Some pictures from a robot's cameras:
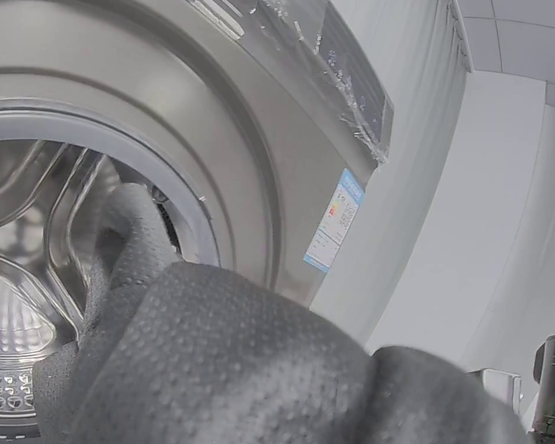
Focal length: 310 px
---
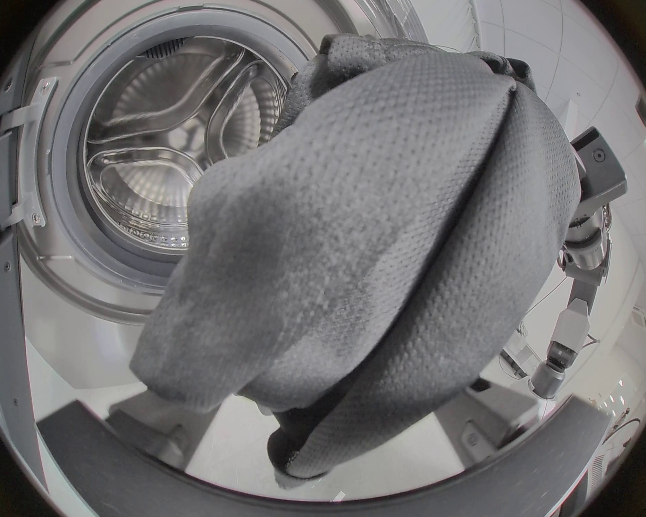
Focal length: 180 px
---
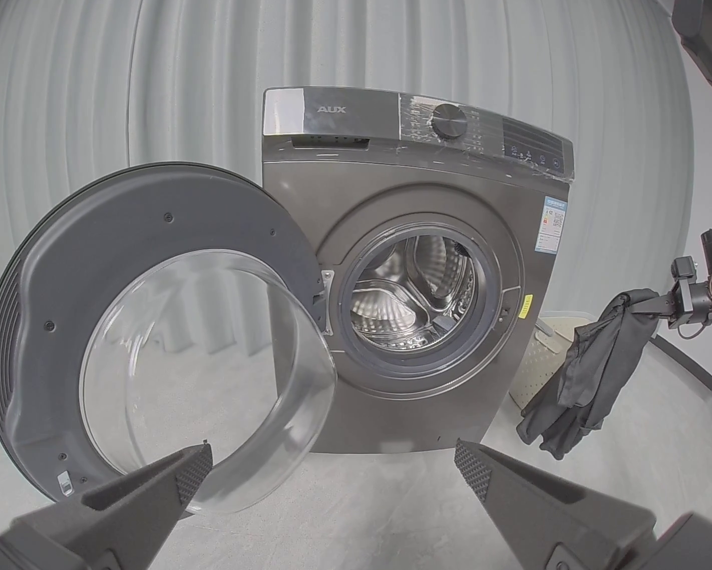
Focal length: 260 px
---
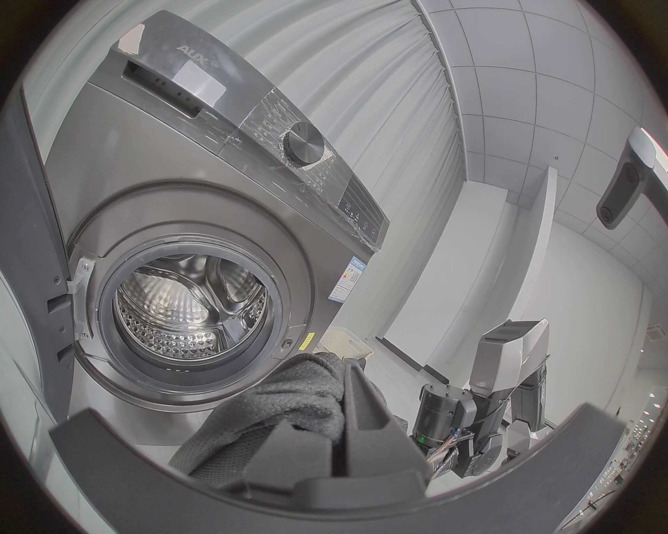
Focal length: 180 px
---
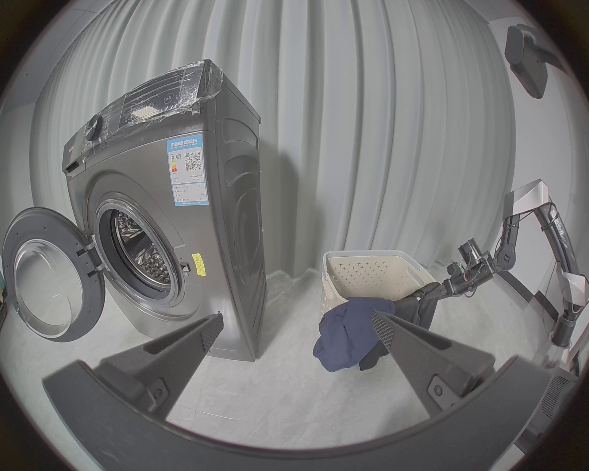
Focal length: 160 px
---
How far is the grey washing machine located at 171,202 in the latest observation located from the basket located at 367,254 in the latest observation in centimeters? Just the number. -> 67.0
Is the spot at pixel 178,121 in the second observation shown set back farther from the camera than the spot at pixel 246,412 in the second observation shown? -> No.
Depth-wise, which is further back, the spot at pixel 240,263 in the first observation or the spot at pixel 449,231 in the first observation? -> spot at pixel 449,231 in the first observation
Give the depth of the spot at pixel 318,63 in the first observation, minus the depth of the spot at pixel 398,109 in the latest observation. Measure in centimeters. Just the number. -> -35.3
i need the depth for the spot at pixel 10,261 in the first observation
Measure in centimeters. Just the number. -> 34.4
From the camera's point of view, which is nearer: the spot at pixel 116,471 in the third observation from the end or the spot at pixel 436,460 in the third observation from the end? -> spot at pixel 116,471 in the third observation from the end
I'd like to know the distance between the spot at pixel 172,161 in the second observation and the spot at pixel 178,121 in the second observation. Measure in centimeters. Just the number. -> 9.4
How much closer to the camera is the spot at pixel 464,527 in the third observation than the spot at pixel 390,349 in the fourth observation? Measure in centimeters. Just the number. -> 187.1
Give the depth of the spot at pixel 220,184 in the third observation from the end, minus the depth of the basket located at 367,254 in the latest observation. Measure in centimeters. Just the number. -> -39.9
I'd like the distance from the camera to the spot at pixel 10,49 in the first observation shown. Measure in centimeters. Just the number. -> 12.0
